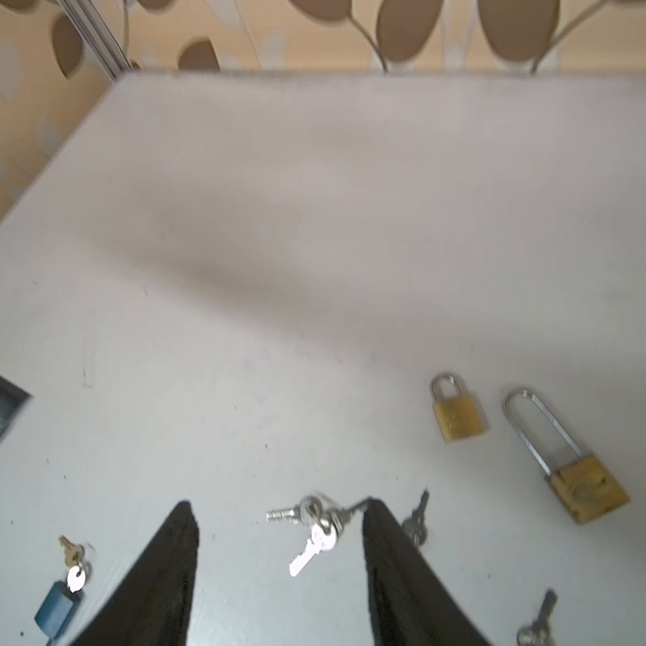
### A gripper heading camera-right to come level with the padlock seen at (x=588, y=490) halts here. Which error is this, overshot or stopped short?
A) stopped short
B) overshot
A)

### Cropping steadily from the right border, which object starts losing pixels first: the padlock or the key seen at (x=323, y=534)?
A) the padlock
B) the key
A)

